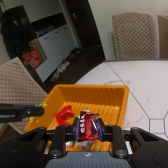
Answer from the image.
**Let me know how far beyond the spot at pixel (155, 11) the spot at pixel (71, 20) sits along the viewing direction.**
Approximately 194.2cm

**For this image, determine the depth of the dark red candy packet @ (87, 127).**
Approximately 12.8cm

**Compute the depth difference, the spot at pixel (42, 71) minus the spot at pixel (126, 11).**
Approximately 112.5cm

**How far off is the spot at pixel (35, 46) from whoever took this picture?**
Approximately 201.7cm

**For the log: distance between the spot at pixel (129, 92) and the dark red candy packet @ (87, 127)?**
Approximately 28.2cm

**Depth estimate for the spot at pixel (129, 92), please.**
Approximately 36.3cm

